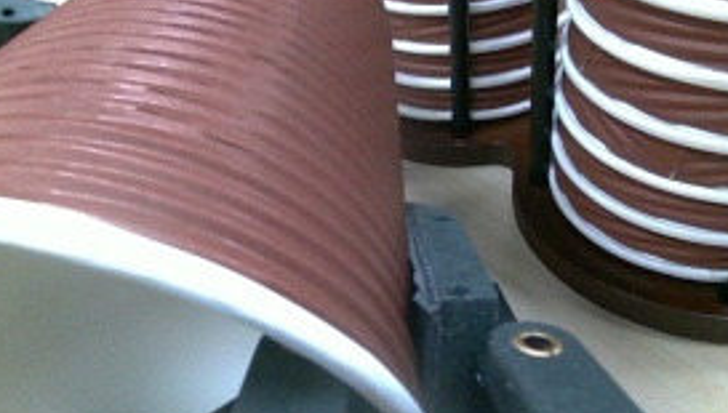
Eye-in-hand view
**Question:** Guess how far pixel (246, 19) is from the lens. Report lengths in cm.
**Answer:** About 9.1 centimetres.

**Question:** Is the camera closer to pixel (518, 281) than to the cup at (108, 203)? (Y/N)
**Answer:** N.

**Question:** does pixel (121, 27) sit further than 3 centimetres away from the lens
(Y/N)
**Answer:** Y.

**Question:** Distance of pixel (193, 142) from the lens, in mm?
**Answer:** About 66 millimetres.

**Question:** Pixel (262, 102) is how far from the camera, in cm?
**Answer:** About 7.7 centimetres.

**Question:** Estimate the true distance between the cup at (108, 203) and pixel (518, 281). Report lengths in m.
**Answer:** About 0.148 metres.

